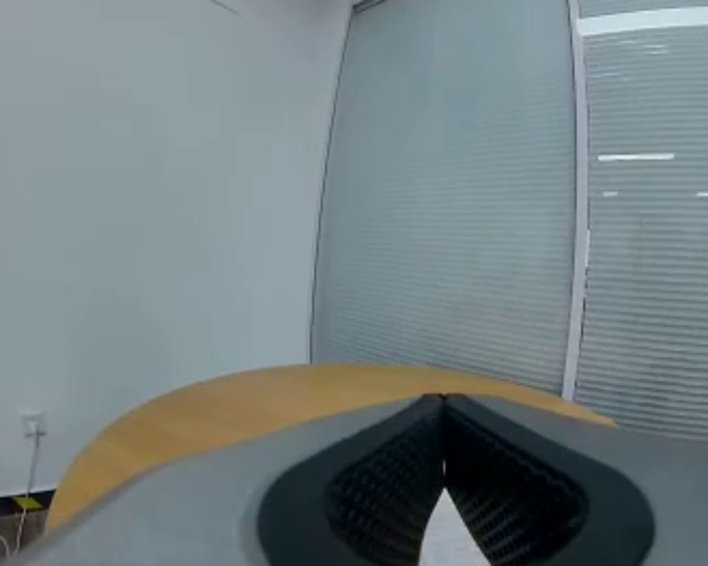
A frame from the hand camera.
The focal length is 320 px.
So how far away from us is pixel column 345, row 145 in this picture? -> Depth: 1457 mm.
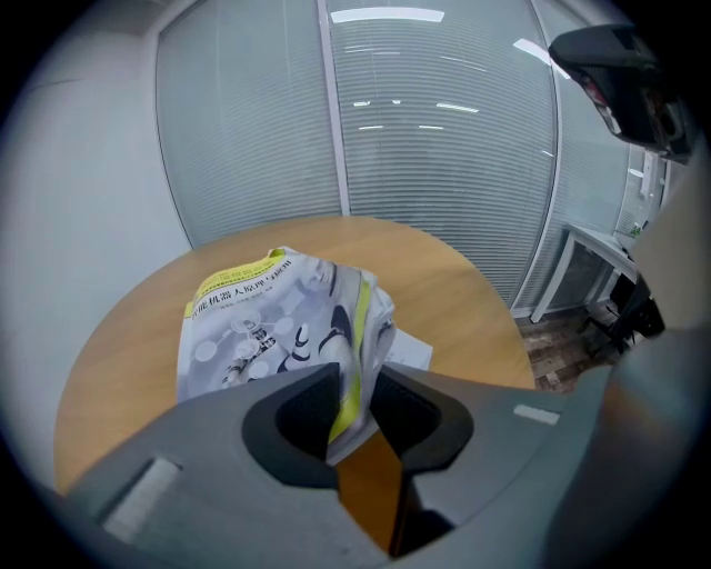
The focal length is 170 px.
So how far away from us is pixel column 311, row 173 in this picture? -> Depth: 648 mm.
